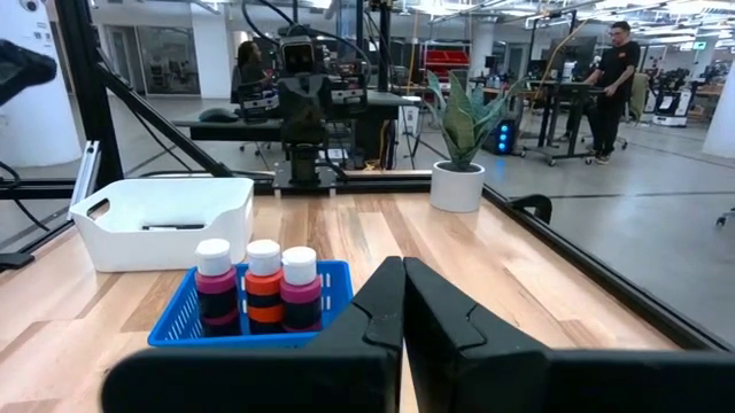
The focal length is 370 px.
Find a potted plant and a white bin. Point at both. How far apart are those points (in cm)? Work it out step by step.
Potted plant: pixel (467, 118), depth ≈ 62.9 cm
White bin: pixel (167, 201), depth ≈ 55.8 cm
Difference in the image plane ≈ 49.1 cm
Depth difference = 62.9 − 55.8 = 7.1 cm
Total distance = √(difference in the image plane² + depth difference²) = √(49.1² + 7.1²) = 49.6 cm
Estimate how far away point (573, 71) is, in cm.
408.0
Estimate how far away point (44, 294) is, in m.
0.409
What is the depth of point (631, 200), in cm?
340.2
